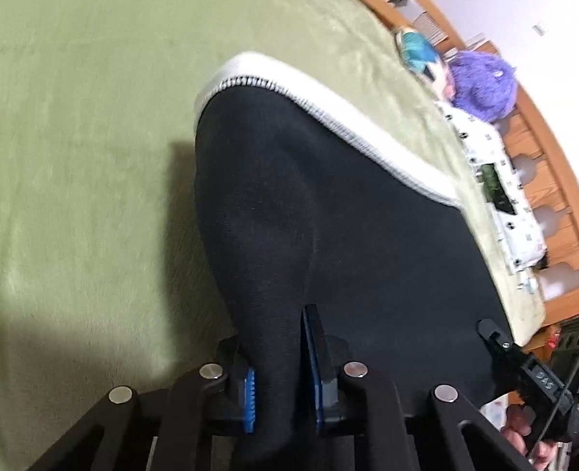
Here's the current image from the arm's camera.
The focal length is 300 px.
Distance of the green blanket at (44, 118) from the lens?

13.4 centimetres

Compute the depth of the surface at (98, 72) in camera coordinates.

17.1 centimetres

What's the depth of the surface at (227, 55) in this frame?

27.5 centimetres

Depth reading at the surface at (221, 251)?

11.3 centimetres

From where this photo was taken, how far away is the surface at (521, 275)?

77.1 centimetres

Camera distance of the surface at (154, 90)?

19.9 centimetres

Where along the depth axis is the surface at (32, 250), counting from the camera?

11.2 centimetres

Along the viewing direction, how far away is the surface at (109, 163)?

15.7 centimetres

